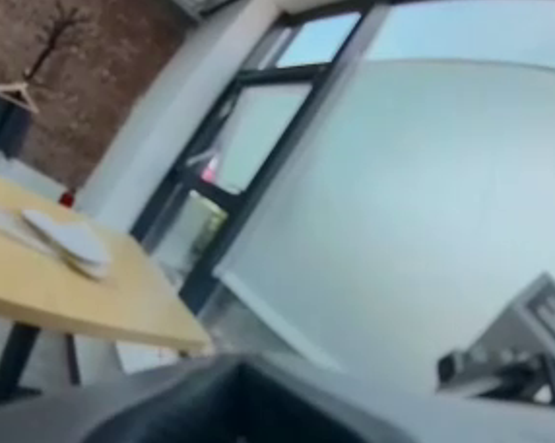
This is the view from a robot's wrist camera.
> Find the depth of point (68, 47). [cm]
Approximately 203.1 cm.
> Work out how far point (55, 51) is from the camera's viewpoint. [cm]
That's 196.8 cm.
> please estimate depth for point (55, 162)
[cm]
Roughly 230.1 cm from the viewpoint.
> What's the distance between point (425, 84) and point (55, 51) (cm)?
Estimated: 293.5 cm.
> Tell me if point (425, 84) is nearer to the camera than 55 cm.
nope
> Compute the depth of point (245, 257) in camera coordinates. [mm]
Somewhere near 1328 mm.
